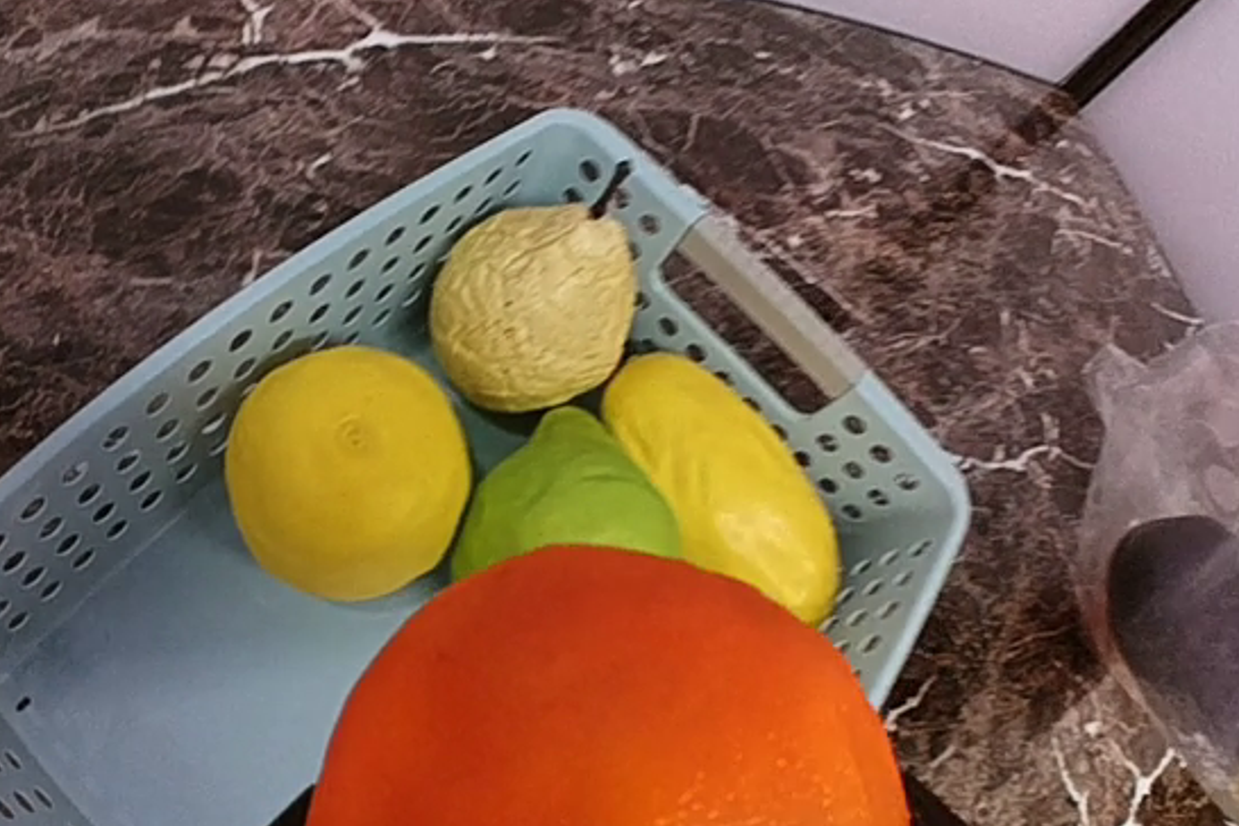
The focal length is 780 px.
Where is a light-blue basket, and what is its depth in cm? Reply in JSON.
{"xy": [112, 695], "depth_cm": 20.5}
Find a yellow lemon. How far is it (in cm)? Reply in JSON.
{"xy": [350, 477], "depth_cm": 19.7}
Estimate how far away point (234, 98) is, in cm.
31.6
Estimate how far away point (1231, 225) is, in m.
0.622
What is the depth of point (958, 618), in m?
0.343
